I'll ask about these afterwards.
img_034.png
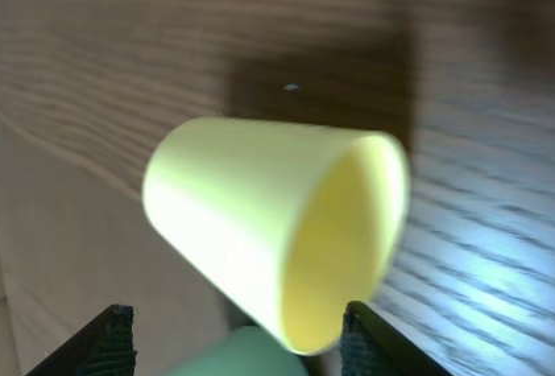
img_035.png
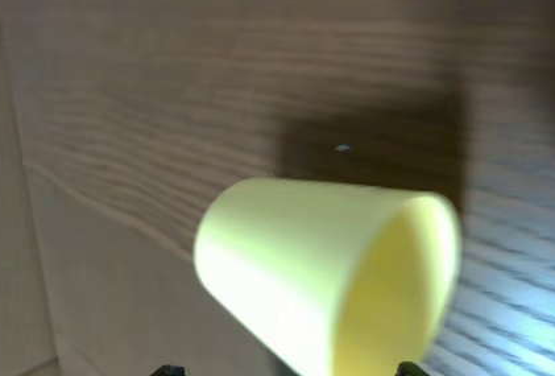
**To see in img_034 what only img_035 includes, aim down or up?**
up

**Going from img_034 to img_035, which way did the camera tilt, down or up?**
up

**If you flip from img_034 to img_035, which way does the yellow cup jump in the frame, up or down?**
down

